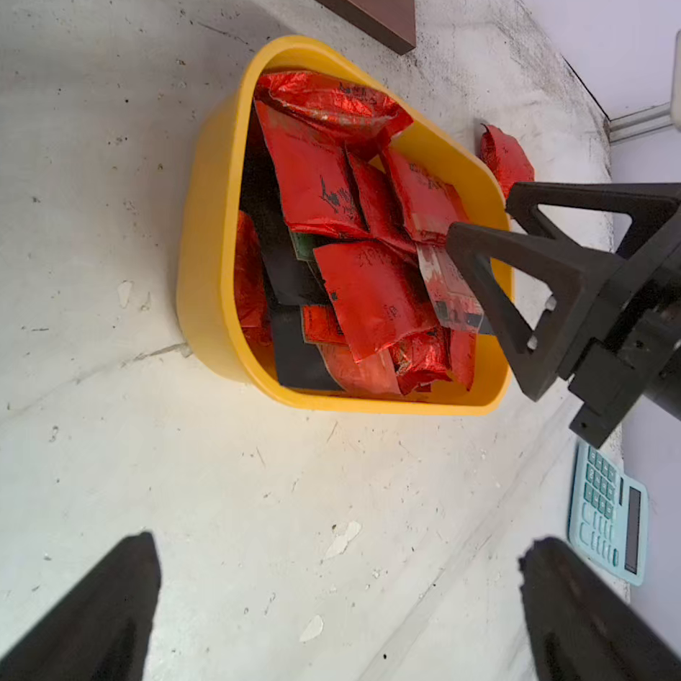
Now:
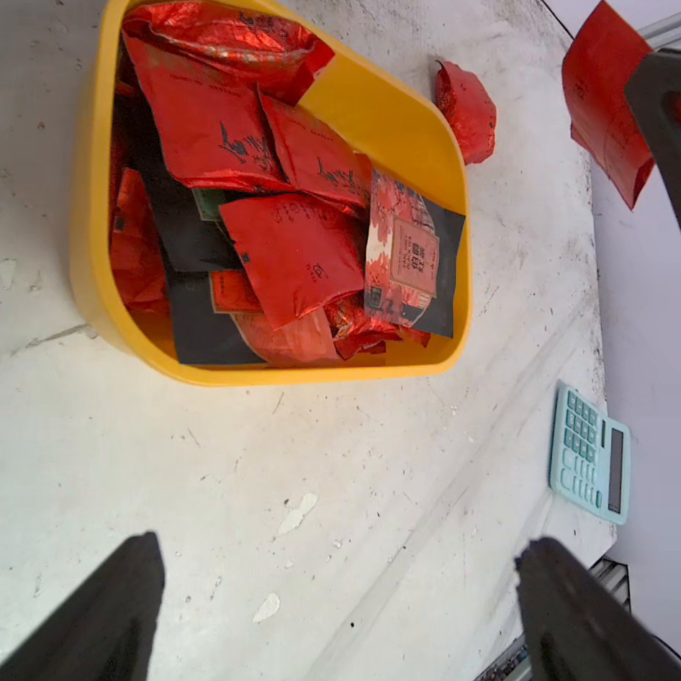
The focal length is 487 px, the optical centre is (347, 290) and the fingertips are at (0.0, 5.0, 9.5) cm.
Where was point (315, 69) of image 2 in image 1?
[394, 132]
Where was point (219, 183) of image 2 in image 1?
[314, 229]
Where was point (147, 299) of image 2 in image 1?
[249, 326]
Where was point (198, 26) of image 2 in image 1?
[305, 93]
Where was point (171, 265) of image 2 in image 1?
[275, 297]
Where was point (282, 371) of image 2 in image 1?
[351, 399]
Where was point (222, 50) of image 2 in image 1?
[323, 113]
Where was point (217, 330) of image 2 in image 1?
[306, 358]
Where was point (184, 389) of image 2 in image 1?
[256, 410]
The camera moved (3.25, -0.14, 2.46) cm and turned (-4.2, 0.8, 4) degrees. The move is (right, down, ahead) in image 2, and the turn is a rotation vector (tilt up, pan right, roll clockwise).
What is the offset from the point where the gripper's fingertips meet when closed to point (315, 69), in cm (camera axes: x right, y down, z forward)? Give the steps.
Same point in image 1: (394, 132)
Lens distortion: small
Corrected for the turn = (394, 132) rotated by (4.2, -0.8, -4) degrees = (376, 89)
Disparity in x = 376 - 315 = 61 px
Pixels from centre = 376 - 347 = 29 px
Depth = (focal length * move right - pixels from centre * move ahead) / disparity = (487 * 3.25 - 29 * 2.46) / 61 = (1582.75 - 71.34) / 61 = 1511.41 / 61 = 24.8 cm
Right of the camera ≈ -1.6 cm
Down from the camera ≈ -10.5 cm
From the fingertips = (right, down, depth) - fingertips = (-1.6, -10.5, 24.8) - (0.0, 5.0, 9.5) = (-1.6, -15.5, 15.3) cm
Is that point where the fingertips would close? no
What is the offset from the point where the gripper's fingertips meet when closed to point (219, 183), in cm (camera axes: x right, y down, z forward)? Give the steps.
Same point in image 1: (314, 229)
Lens distortion: small
Corrected for the turn = (314, 229) rotated by (4.2, -0.8, -4) degrees = (301, 195)
Disparity in x = 301 - 219 = 82 px
Pixels from centre = 301 - 347 = -46 px
Depth = (focal length * move right - pixels from centre * move ahead) / disparity = (487 * 3.25 - (-46) * 2.46) / 82 = (1582.75 - (-113.16)) / 82 = 1695.91 / 82 = 20.7 cm
Right of the camera ≈ -5.4 cm
Down from the camera ≈ -4.2 cm
From the fingertips = (right, down, depth) - fingertips = (-5.4, -4.2, 20.7) - (0.0, 5.0, 9.5) = (-5.4, -9.2, 11.2) cm
Is that point where the fingertips would close? no
